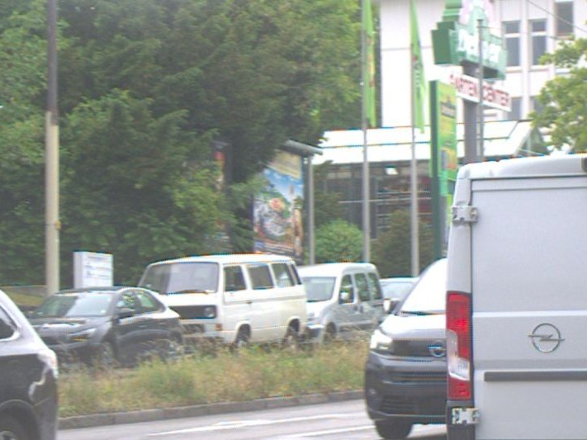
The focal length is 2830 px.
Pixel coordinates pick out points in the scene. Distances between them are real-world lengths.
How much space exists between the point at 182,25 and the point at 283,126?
14.5 ft

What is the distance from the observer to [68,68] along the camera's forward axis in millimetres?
54657

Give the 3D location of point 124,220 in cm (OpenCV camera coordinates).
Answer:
(-354, 0, 5910)

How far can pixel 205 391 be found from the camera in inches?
1379

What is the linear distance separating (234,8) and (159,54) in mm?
2735

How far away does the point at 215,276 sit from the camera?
51833 mm

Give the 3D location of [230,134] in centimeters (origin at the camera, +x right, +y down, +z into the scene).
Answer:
(-131, -177, 5952)

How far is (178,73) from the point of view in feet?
197

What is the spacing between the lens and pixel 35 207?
60192mm

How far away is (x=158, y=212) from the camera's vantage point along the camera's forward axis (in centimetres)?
5854

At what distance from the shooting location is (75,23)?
59665 mm

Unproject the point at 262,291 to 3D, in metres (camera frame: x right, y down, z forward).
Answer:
(-0.55, 1.25, 49.44)

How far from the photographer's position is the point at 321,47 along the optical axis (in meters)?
65.4

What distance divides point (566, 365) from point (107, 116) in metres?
44.4

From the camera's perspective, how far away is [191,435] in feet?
95.3
